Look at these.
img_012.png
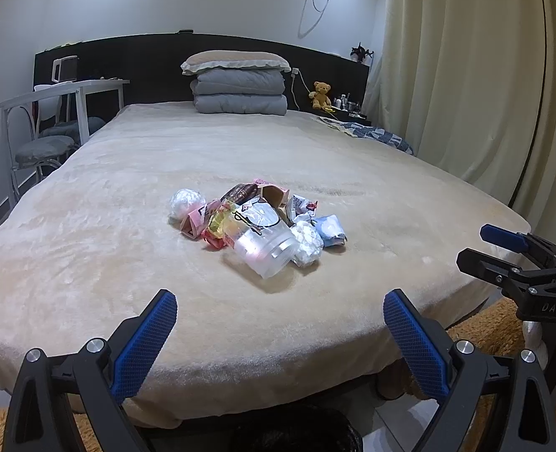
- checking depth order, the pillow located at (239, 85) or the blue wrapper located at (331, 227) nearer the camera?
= blue wrapper
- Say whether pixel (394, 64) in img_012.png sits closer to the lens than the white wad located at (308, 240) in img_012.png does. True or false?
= False
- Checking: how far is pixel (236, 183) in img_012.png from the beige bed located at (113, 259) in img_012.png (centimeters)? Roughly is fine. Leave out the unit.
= 28
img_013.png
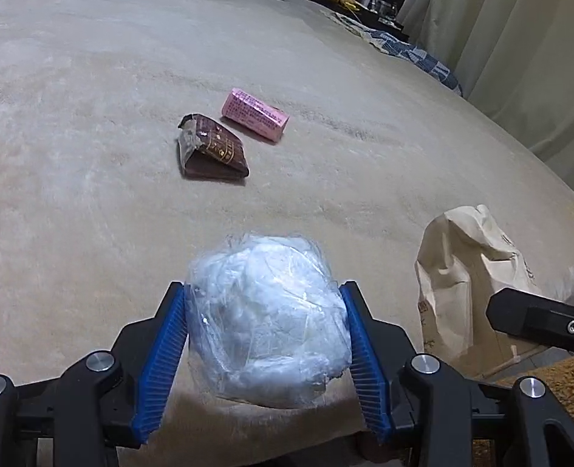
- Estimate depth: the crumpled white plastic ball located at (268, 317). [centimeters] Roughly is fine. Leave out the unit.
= 9
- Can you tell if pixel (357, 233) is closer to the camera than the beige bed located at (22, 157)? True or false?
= False
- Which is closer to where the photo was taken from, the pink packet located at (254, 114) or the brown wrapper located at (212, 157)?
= brown wrapper
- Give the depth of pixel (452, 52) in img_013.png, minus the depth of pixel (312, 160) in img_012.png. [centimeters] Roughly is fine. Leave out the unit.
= 102
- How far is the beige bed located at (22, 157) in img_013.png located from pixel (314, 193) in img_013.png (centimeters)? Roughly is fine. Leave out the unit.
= 25
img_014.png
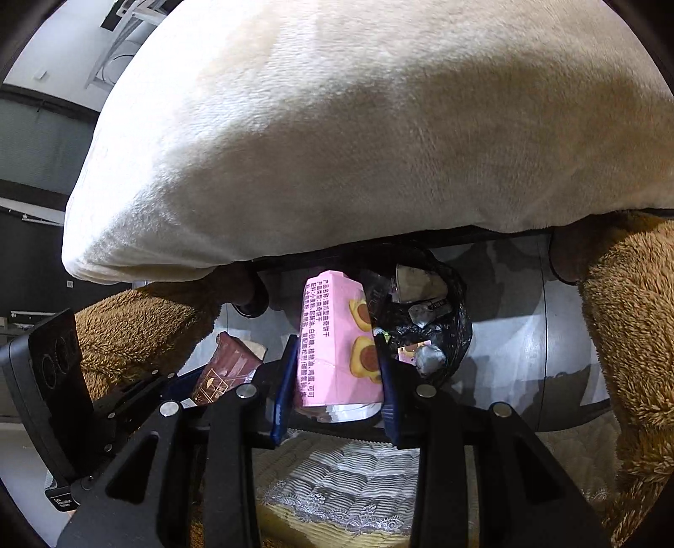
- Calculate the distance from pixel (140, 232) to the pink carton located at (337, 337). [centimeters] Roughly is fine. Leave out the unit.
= 15
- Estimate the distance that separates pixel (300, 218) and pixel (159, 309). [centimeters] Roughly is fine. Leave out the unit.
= 29
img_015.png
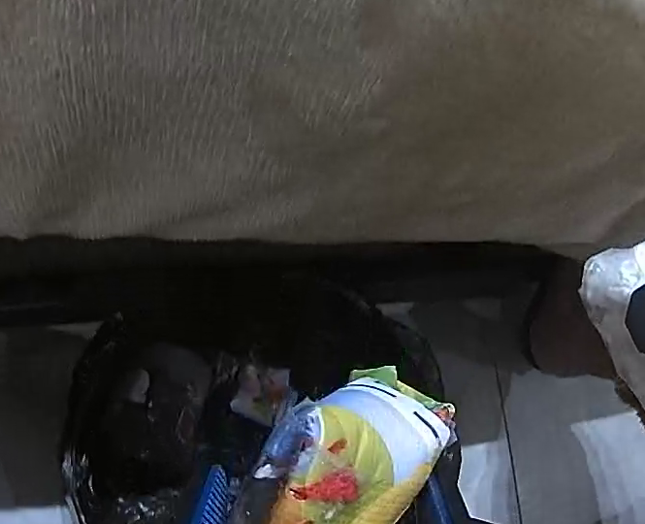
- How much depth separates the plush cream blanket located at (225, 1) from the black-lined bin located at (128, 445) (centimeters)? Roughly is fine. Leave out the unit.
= 31
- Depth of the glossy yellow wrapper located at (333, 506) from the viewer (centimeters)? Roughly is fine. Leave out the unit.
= 9
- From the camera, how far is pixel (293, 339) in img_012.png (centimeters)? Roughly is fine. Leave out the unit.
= 24
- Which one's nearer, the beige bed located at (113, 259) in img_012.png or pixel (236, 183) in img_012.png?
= beige bed located at (113, 259) in img_012.png
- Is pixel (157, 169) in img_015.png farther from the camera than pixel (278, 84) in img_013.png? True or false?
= False
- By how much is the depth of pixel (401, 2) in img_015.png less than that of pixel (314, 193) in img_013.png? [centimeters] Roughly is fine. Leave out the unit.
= 22
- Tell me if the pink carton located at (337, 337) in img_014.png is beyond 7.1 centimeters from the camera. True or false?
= True
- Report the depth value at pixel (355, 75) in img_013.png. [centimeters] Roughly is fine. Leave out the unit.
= 66
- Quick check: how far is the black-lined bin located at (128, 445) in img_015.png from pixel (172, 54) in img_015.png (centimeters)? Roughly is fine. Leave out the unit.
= 36
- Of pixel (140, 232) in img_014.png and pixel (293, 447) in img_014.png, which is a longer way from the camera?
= pixel (293, 447) in img_014.png
